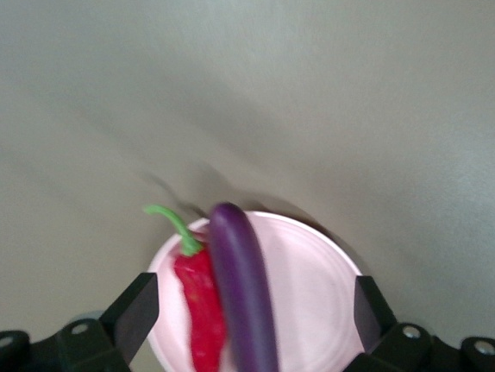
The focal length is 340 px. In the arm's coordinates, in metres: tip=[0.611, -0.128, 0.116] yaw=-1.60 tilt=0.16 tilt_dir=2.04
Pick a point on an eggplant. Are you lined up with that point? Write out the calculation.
Eggplant: pixel (237, 259)
Where the gripper would land: (283, 224)
Error right in the picture ≈ -0.030 m
Error up in the picture ≈ -0.016 m
Picture right, in the arm's axes = (cos(yaw), sin(yaw)) = (cos(-1.60), sin(-1.60)) = (-0.029, -1.000)
Picture up, in the arm's axes = (-sin(yaw), cos(yaw)) = (1.000, -0.029)
Move = error right × picture right + error up × picture up = -0.030 × (-0.029, -1.000) + (-0.016) × (1.000, -0.029) = (-0.015, 0.030) m
Target = tip + move = (0.611, -0.128) + (-0.015, 0.030) = (0.596, -0.098) m
Distance to move = √((-0.015)² + 0.030²) = 0.034 m
Lined up (within 0.02 m)? 0.034 ≥ 0.02, so no
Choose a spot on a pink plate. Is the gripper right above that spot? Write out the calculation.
Pink plate: pixel (312, 274)
Where the gripper would land: (283, 224)
Error right in the picture ≈ 0.022 m
Error up in the picture ≈ -0.048 m
Picture right, in the arm's axes = (cos(yaw), sin(yaw)) = (cos(-1.60), sin(-1.60)) = (-0.029, -1.000)
Picture up, in the arm's axes = (-sin(yaw), cos(yaw)) = (1.000, -0.029)
Move = error right × picture right + error up × picture up = 0.022 × (-0.029, -1.000) + (-0.048) × (1.000, -0.029) = (-0.049, -0.021) m
Target = tip + move = (0.611, -0.128) + (-0.049, -0.021) = (0.562, -0.149) m
Distance to move = √((-0.049)² + (-0.021)²) = 0.053 m
Lined up (within 0.02 m)? 0.053 ≥ 0.02, so no
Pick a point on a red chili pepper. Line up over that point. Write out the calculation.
Red chili pepper: pixel (191, 264)
Where the gripper would land: (283, 224)
Error right in the picture ≈ -0.071 m
Error up in the picture ≈ -0.029 m
Picture right, in the arm's axes = (cos(yaw), sin(yaw)) = (cos(-1.60), sin(-1.60)) = (-0.029, -1.000)
Picture up, in the arm's axes = (-sin(yaw), cos(yaw)) = (1.000, -0.029)
Move = error right × picture right + error up × picture up = -0.071 × (-0.029, -1.000) + (-0.029) × (1.000, -0.029) = (-0.027, 0.072) m
Target = tip + move = (0.611, -0.128) + (-0.027, 0.072) = (0.584, -0.056) m
Distance to move = √((-0.027)² + 0.072²) = 0.077 m
Lined up to begin with (within 0.02 m)? 0.077 ≥ 0.02, so no
